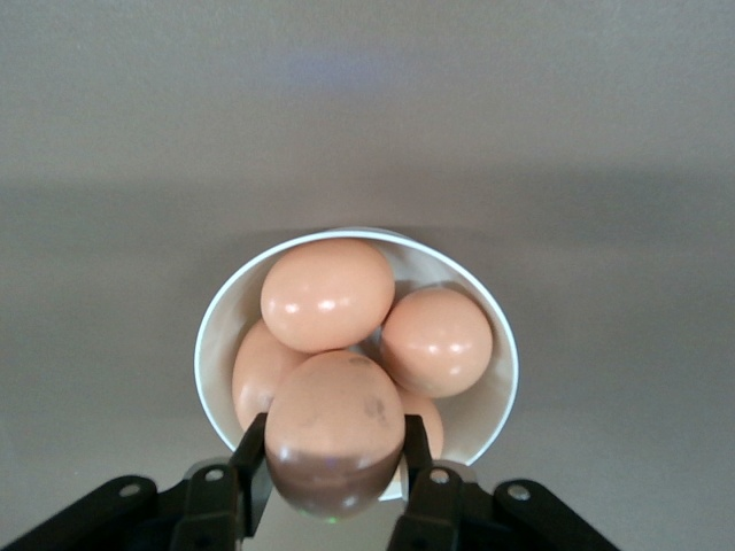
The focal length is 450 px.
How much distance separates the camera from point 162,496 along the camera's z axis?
11.5cm

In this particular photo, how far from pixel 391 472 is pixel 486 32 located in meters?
0.152

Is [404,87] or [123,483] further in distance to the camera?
[404,87]

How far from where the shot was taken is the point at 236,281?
0.150m

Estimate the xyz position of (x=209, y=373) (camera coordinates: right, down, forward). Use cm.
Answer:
(-6.1, 3.7, 16.9)

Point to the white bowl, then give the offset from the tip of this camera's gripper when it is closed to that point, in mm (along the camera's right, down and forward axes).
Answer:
(213,333), offset (-47, -39, -1)

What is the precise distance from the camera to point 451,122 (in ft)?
0.559

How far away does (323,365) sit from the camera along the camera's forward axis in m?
0.143

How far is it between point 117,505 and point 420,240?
0.136 metres

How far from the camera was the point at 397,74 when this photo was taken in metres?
0.164

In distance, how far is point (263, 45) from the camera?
16.1 cm

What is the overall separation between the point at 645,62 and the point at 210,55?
0.160 m

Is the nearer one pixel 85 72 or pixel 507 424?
pixel 85 72

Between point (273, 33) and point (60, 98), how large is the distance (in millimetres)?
87

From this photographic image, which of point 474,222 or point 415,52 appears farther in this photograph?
point 474,222

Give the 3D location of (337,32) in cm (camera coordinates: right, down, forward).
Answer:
(-1.2, -8.8, 16.0)

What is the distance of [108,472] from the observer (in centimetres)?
24.3

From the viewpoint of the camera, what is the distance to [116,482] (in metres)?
0.111
